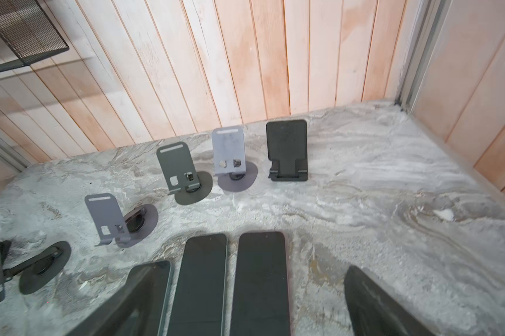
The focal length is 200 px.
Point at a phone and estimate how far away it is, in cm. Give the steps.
Position in the image: (261, 301)
Edges: (234, 287), (288, 287)
Size in pixels = 288 - 234 = 54 px
Real size: about 7.2 cm
Distance from the camera = focal length * real size / size in pixels = 200 * 7.2 / 54 = 26.7 cm
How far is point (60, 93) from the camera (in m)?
0.54
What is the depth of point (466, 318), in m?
0.20
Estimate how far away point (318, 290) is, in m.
0.25
